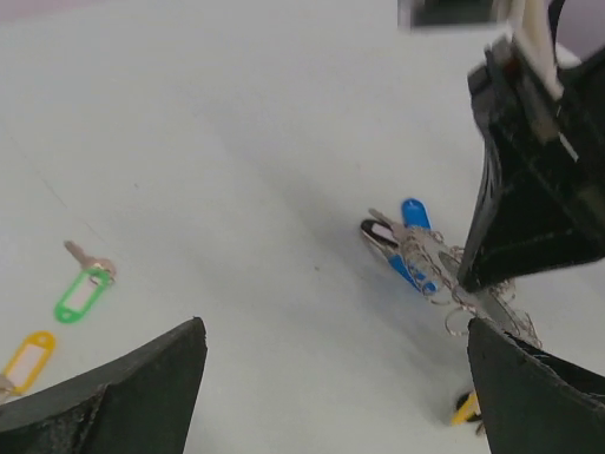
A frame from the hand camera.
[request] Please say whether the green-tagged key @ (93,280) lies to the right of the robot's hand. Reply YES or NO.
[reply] NO
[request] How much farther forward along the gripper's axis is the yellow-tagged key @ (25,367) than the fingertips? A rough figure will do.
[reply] 7 cm more.
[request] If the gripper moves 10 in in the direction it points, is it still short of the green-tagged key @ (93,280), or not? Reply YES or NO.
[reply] NO
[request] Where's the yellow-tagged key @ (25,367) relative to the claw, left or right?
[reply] That's left.
